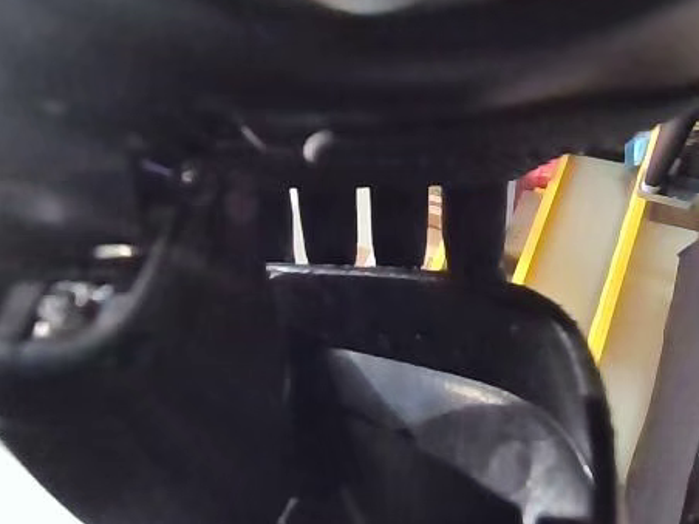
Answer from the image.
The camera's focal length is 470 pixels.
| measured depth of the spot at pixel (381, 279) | 0.089 m |
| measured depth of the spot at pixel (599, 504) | 0.072 m |
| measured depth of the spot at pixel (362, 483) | 0.087 m |
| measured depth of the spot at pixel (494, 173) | 0.070 m |
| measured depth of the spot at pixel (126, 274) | 0.061 m |
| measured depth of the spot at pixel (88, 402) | 0.061 m |
